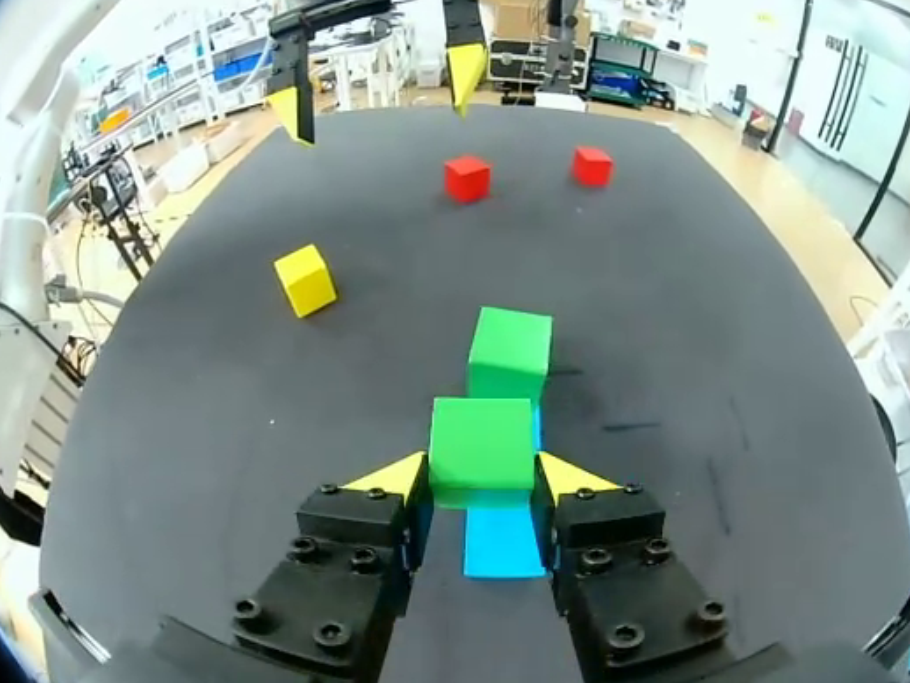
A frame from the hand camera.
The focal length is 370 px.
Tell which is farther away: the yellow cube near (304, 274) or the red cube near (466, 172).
the red cube
